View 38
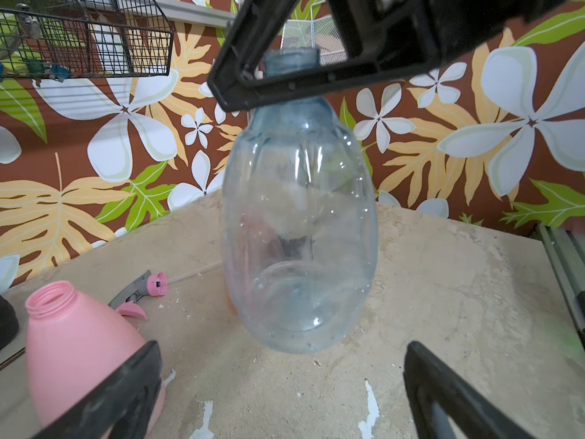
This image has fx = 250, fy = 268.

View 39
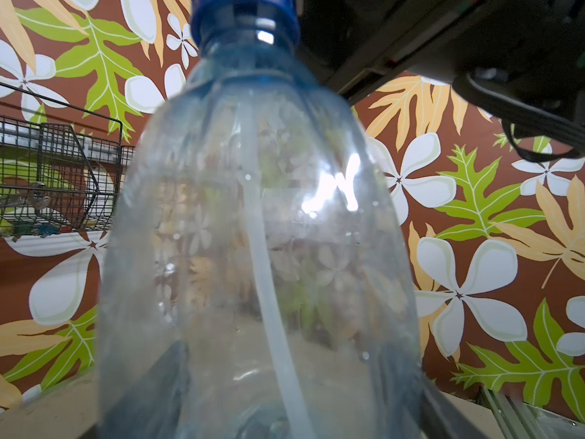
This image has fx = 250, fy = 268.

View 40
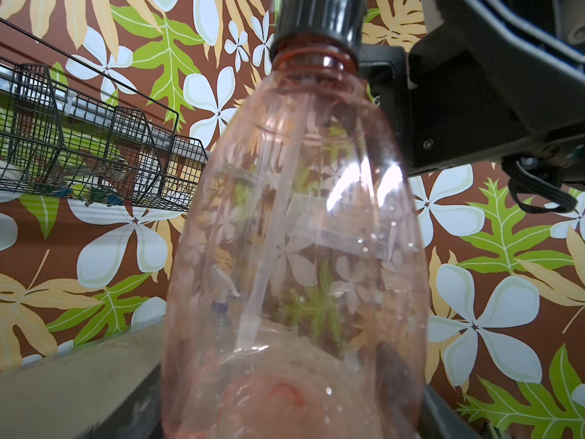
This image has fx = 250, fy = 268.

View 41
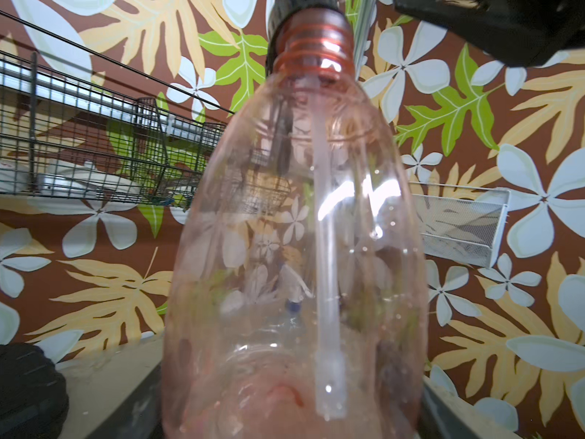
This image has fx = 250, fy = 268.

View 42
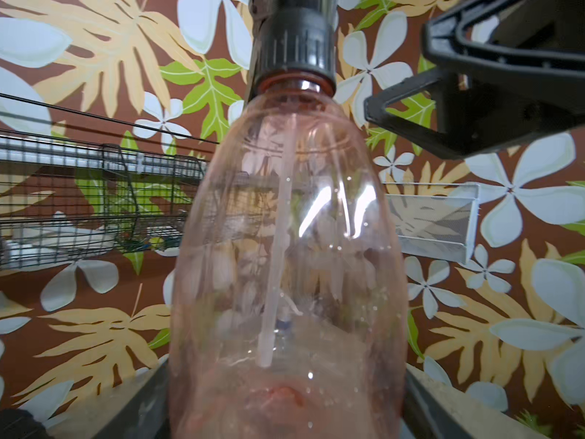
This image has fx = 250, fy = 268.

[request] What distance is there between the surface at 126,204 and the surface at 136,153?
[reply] 90 millimetres
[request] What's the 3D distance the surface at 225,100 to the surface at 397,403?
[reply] 581 millimetres
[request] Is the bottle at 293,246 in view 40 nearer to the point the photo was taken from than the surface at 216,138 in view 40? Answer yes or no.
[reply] Yes
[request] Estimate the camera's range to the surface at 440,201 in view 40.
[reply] 609 millimetres
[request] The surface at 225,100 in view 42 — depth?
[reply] 536 millimetres
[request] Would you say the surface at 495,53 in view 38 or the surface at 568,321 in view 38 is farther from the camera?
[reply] The surface at 495,53 in view 38
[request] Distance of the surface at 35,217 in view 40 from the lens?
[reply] 358 millimetres
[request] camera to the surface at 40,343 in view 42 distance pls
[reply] 365 millimetres
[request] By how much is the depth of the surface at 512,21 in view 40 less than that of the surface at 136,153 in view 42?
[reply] 318 millimetres
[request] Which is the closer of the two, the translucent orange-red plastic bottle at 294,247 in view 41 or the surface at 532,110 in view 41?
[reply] The translucent orange-red plastic bottle at 294,247 in view 41
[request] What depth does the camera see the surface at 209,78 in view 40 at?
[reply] 568 millimetres
